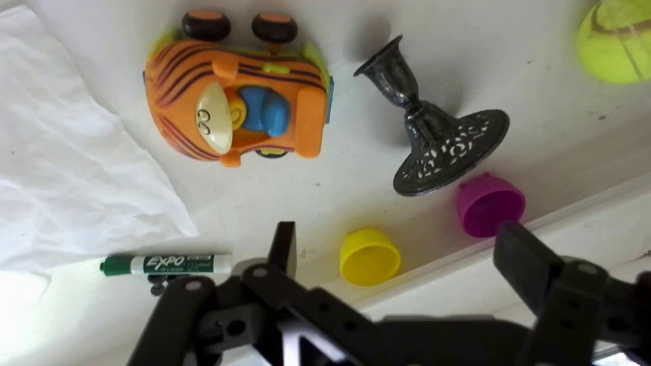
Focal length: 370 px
Does the yellow cup located at (371, 256) surpass 0.04 metres in width? (yes/no) -> Yes
Depth check: which is nearer the camera, the tennis ball or the purple cup located at (490, 205)? -> The tennis ball
Of the green-capped marker and the black vase, which lies nearer to the camera? -> The black vase
